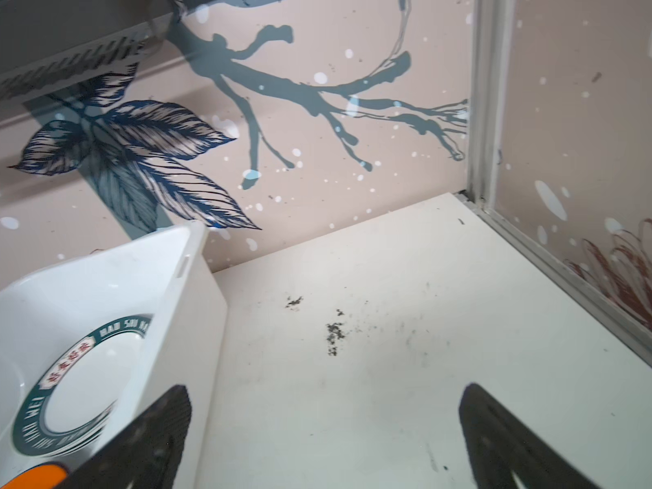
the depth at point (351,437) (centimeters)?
around 27.8 cm

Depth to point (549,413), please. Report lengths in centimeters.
around 25.1 cm

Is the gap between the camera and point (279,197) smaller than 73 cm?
yes

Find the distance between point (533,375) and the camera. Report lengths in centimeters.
around 27.5 cm

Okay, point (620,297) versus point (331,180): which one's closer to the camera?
point (620,297)

